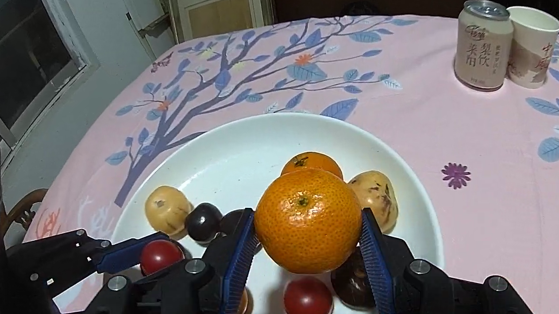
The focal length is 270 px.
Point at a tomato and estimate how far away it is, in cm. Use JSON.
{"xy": [308, 296], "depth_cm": 13.8}
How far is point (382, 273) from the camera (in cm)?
7.9
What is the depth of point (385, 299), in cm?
7.2
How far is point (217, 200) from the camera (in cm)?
23.1
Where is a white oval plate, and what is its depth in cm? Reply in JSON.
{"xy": [227, 166], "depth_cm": 24.9}
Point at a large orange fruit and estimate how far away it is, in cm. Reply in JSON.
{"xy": [308, 215], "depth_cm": 10.2}
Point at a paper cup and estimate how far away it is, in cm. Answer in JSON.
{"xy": [529, 49], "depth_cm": 21.3}
